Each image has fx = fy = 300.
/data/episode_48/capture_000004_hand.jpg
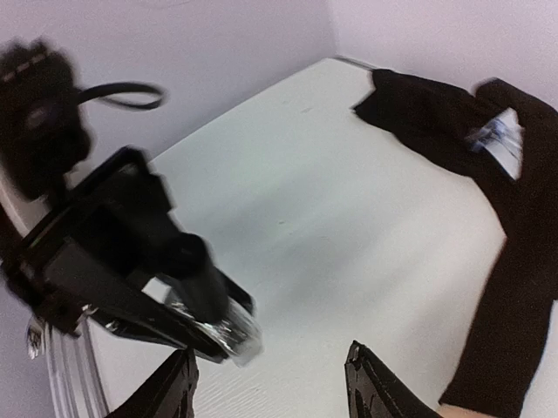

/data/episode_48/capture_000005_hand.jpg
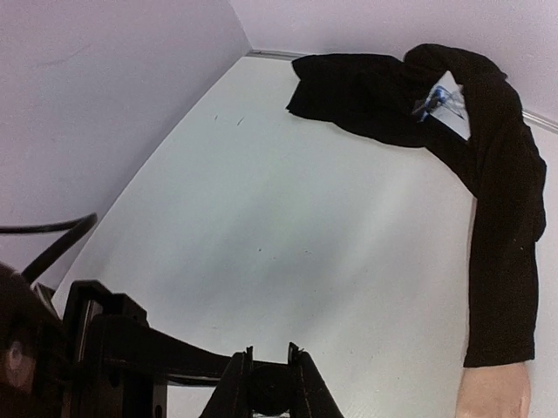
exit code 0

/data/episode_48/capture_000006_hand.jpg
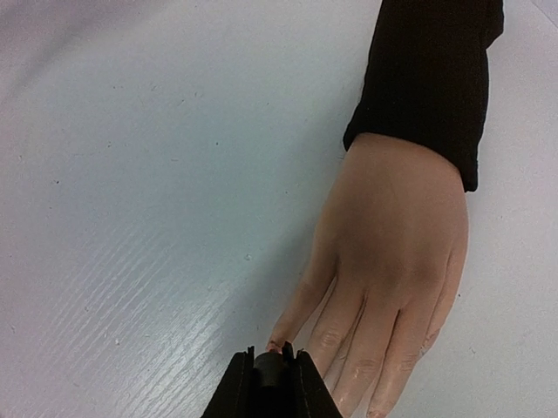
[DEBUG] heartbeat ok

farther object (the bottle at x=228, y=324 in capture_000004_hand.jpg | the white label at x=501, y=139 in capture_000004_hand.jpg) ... the white label
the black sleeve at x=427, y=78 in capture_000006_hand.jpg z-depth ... 133 mm
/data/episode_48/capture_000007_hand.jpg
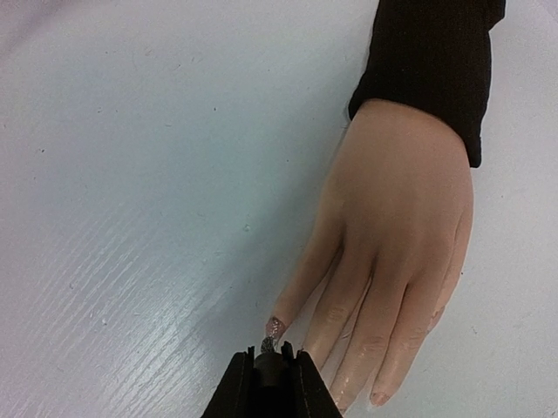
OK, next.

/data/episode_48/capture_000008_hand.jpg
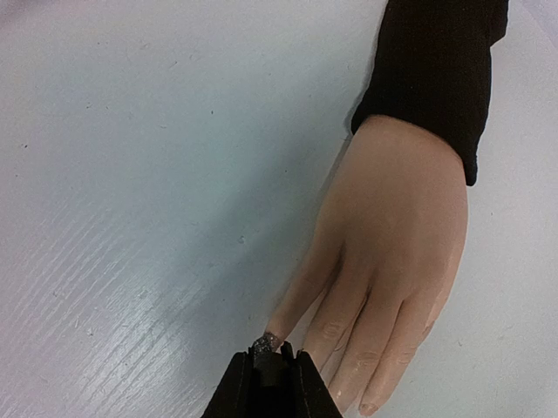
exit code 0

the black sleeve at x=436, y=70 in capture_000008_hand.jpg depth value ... 128 mm
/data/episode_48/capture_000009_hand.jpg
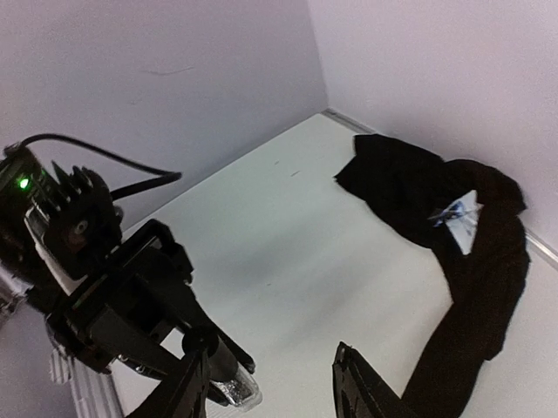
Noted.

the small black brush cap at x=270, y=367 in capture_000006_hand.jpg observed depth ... 83 mm
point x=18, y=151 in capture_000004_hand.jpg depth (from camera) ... 71 mm
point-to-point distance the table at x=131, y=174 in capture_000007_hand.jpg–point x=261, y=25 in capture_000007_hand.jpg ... 119 mm
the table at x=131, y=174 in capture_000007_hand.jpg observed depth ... 144 mm
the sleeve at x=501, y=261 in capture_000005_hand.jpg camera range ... 236 mm
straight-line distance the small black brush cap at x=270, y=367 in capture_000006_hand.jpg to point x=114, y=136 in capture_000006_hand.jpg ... 158 mm
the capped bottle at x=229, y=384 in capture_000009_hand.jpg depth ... 121 mm
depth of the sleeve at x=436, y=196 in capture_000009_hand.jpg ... 451 mm
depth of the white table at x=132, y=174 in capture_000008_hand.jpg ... 135 mm
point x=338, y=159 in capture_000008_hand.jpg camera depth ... 154 mm
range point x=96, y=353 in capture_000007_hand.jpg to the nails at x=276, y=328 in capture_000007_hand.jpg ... 99 mm
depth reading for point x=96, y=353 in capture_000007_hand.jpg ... 129 mm
